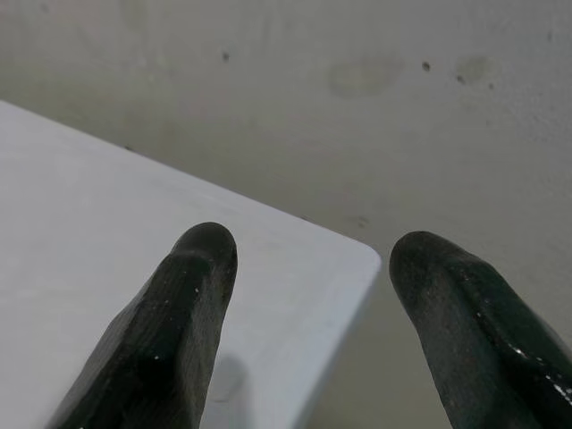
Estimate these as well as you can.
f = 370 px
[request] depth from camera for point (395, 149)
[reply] 41.5 cm
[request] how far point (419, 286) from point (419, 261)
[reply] 0.6 cm
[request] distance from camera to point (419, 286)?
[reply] 8.8 cm
